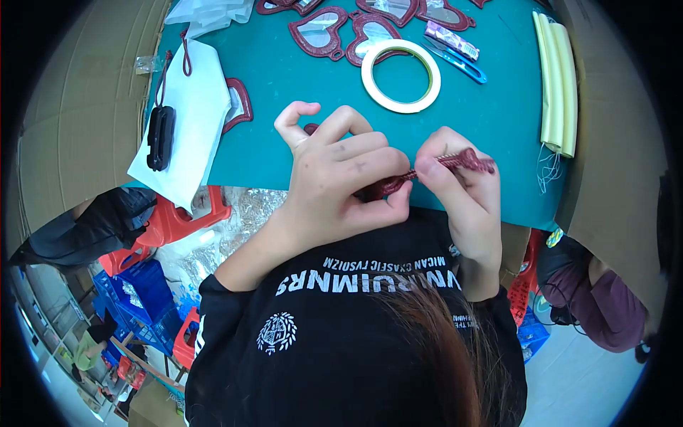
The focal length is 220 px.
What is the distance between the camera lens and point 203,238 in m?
1.164

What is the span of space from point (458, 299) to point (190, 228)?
1.020 m

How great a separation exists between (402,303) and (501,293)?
0.228 meters

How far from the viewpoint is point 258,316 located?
0.703 feet

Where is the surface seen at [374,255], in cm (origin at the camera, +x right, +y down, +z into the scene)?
(3.8, 3.3, 24.6)

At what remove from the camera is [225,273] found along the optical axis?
250mm

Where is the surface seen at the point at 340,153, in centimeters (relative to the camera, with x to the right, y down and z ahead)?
(0.0, -4.5, 13.0)

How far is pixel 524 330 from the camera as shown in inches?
39.88

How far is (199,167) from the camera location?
0.287 m

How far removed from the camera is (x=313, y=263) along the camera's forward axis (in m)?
0.230

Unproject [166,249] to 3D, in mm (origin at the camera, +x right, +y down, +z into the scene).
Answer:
(-1269, 173, 1220)

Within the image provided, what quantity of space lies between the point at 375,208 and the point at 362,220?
0.040ft

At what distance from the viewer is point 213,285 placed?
10.35 inches

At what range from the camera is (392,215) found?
149 mm

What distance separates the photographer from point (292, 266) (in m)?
0.239
